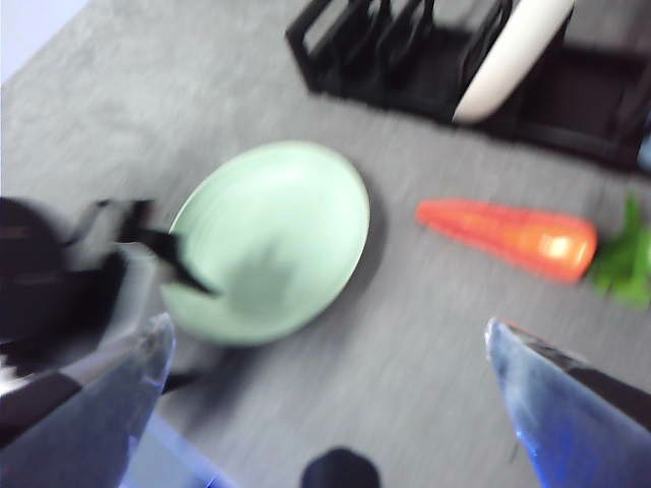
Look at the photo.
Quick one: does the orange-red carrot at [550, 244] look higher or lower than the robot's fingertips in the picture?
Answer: higher
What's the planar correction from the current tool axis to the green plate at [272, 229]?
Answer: 5.9 centimeters to the left, 7.6 centimeters down
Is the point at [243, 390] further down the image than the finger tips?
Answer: yes
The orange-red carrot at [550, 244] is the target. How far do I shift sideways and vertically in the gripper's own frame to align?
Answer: 15.3 centimeters to the right, 4.6 centimeters down
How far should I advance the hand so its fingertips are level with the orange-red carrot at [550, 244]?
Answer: 18.6 centimeters
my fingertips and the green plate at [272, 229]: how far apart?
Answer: 31.8 centimeters
